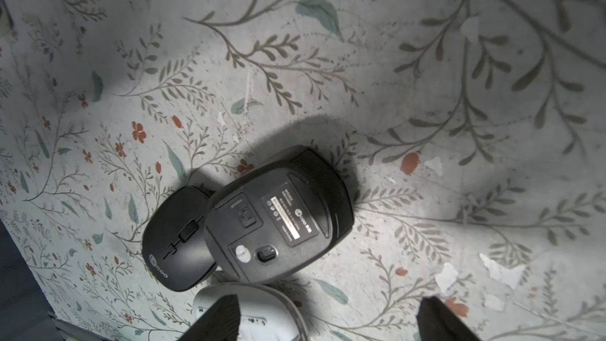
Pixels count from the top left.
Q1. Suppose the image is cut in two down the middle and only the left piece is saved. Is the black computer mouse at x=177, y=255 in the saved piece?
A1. yes

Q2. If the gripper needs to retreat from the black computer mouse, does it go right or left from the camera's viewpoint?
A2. right

